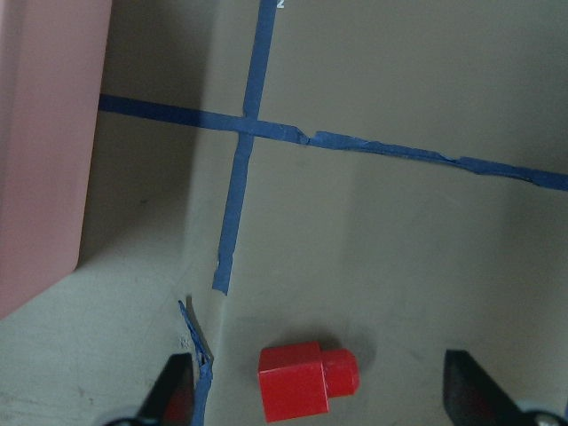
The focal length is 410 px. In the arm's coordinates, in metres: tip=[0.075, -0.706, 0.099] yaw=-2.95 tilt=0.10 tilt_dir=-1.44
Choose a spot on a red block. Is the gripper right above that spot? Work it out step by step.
Red block: pixel (300, 376)
Where the gripper would land: (304, 302)
Gap right in the picture ≈ -0.005 m
Gap up in the picture ≈ -0.036 m
Picture right, in the arm's axes = (cos(yaw), sin(yaw)) = (cos(-2.95), sin(-2.95)) = (-0.982, -0.190)
Picture up, in the arm's axes = (-sin(yaw), cos(yaw)) = (0.190, -0.982)
Move = gap right * picture right + gap up * picture up = -0.005 * (-0.982, -0.190) + (-0.036) * (0.190, -0.982) = (-0.002, 0.036) m
Goal = tip + move = (0.075, -0.706) + (-0.002, 0.036) = (0.073, -0.670) m
Distance to move = sqrt((-0.002)^2 + 0.036^2) = 0.036 m
Lined up (within 0.02 m)? 0.036 >= 0.02, so no
